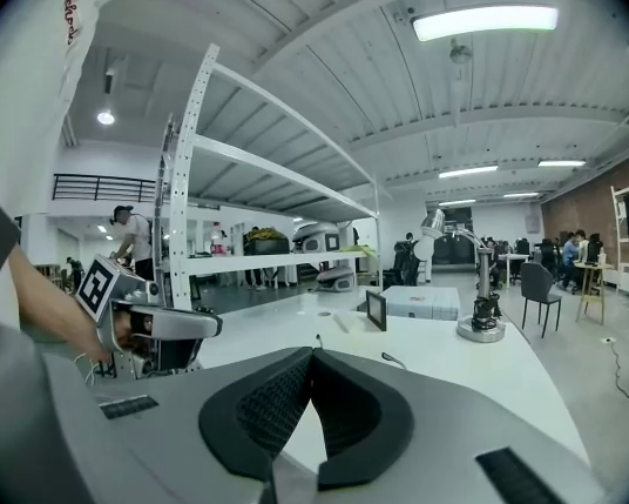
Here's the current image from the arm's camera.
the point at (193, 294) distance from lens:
3.00 m
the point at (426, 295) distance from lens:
1.23 m
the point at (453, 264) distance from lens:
4.21 m
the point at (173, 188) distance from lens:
0.43 m
